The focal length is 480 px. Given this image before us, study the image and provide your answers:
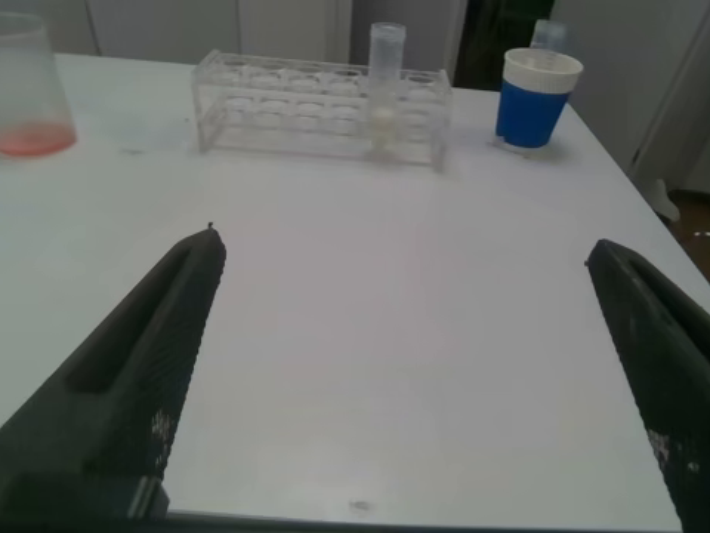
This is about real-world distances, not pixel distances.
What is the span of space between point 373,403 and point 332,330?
2.29 inches

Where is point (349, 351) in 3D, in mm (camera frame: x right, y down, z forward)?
(-3, 52, 292)

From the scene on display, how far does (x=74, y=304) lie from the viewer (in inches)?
12.10

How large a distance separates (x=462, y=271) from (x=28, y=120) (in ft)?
1.304

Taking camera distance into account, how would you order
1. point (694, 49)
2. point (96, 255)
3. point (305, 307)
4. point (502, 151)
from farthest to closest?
point (694, 49), point (502, 151), point (96, 255), point (305, 307)

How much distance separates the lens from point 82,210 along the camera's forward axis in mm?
386

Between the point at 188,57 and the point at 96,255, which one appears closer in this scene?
the point at 96,255

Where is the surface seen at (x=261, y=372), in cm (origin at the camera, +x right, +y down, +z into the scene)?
(-5.4, 6.1, 27.6)

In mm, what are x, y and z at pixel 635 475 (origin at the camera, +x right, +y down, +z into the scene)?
(144, 108, 240)

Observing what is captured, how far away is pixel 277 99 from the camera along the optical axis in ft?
1.500

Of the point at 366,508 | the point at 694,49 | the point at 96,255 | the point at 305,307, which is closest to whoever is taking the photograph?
the point at 366,508

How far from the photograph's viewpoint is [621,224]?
1.378 ft

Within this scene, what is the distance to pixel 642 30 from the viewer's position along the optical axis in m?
1.347

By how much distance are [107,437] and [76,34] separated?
62.47 inches

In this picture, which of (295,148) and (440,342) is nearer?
(440,342)

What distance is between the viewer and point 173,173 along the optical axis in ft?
1.439

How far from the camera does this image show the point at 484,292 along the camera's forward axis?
0.340 m

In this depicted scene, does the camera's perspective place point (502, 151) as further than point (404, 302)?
Yes

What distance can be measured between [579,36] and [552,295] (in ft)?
4.486

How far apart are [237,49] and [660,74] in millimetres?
1235

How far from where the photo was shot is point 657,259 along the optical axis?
38.4 centimetres

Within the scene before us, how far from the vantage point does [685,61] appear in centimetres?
134.6

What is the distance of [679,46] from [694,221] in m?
0.663
